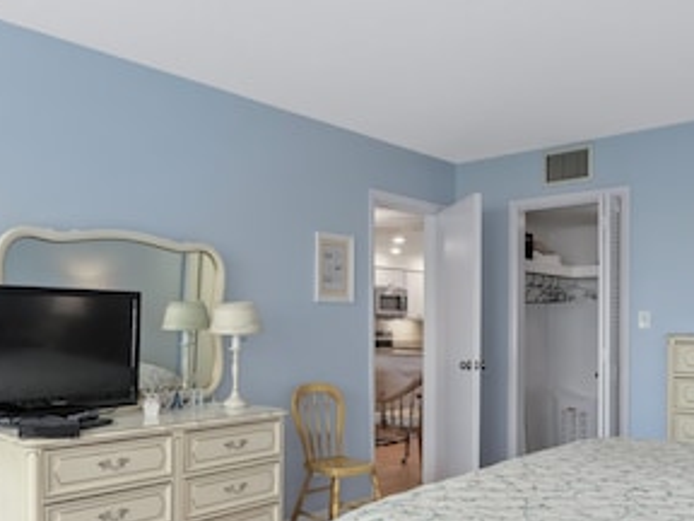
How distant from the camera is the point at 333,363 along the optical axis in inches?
168

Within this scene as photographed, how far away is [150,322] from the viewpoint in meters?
3.19

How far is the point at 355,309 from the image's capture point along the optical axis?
446 cm

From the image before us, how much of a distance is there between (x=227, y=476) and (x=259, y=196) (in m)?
1.63

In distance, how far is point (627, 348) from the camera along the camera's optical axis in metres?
4.58

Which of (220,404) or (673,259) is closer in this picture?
(220,404)

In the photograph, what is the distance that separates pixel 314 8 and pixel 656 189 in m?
2.79

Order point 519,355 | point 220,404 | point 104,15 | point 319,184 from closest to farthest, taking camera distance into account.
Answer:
point 104,15 < point 220,404 < point 319,184 < point 519,355

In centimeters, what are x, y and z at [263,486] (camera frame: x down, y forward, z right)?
(108, 309, -40)

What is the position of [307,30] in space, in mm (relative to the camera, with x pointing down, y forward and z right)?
(-970, 3048, -188)

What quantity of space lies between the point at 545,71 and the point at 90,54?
2.21 meters

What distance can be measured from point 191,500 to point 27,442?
2.58ft

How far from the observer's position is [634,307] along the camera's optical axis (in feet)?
15.1

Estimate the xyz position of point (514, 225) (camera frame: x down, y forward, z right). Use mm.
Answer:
(-224, 5145, 1203)

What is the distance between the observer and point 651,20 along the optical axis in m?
3.06

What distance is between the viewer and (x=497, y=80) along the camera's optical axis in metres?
3.72

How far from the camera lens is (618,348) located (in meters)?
4.62

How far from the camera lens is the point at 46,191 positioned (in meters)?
2.92

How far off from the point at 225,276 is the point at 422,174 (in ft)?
6.85

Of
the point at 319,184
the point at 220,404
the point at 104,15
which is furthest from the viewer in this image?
the point at 319,184

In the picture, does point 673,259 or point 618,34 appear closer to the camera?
point 618,34

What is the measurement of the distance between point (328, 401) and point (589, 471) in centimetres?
213

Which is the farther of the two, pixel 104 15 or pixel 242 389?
pixel 242 389
